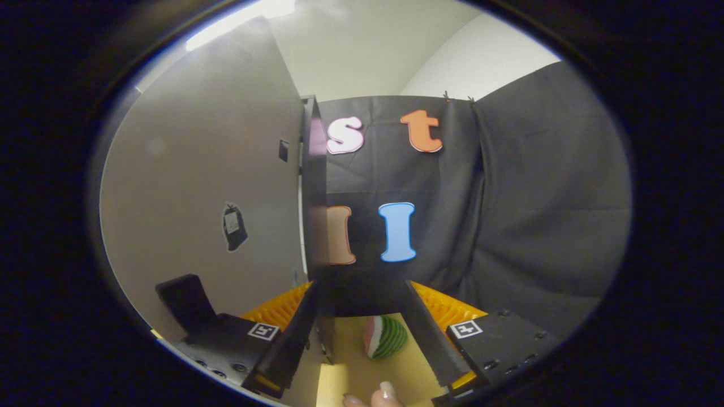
Prompt: i need the depth for the spot at pixel (477,239)
[A] 2645 mm [B] 708 mm [C] 1705 mm [D] 1099 mm
Response: B

Prompt: Between the spot at pixel (429,94) and the small rounded toy watermelon slice at pixel (386,337), what's closest to the camera?
[A] the spot at pixel (429,94) [B] the small rounded toy watermelon slice at pixel (386,337)
Response: B

Prompt: What's the depth to the spot at pixel (508,271)?
[A] 497 mm [B] 889 mm [C] 278 mm [D] 155 mm
Response: A

Prompt: Distance of the spot at pixel (392,177) from the lens?
[A] 2282 mm [B] 777 mm [C] 3910 mm [D] 1331 mm
Response: B

Prompt: How far does the spot at pixel (406,242) lie from the point of view of this shot?
[A] 781 mm [B] 1207 mm
Response: A

Prompt: The spot at pixel (455,111) vs the spot at pixel (404,339): is the first one nearer the camera?
[A] No [B] Yes
Response: A

Prompt: What is the direct line distance between the spot at pixel (392,177) and the small rounded toy watermelon slice at pixel (386,337)?
[A] 718 mm [B] 407 mm
Response: A

Prompt: Calculate the distance from the spot at pixel (477,239) to the spot at pixel (429,94).
[A] 593 mm [B] 1206 mm [C] 291 mm [D] 2455 mm
Response: B

